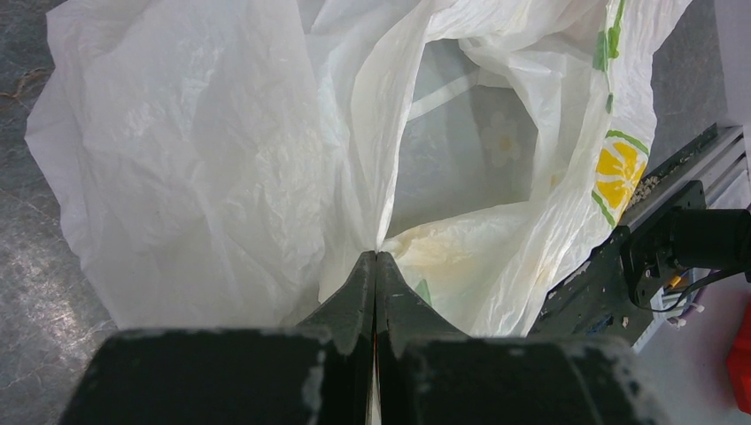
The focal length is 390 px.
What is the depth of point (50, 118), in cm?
13.9
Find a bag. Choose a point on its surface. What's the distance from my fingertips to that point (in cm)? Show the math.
Where the fingertips would meet: at (376, 261), depth ≈ 14.9 cm
Bag: at (261, 132), depth ≈ 16.5 cm
Ahead = object depth - fingertip depth = 16.5 - 14.9 = 1.6 cm
Right of the fingertips ≈ -5.0 cm
Down from the fingertips ≈ -5.4 cm
Distance = √(ahead² + right² + down²) = √(1.6² + (-5.0)² + (-5.4)²) = 7.5 cm
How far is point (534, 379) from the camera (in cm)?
3.1
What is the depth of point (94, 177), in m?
0.143
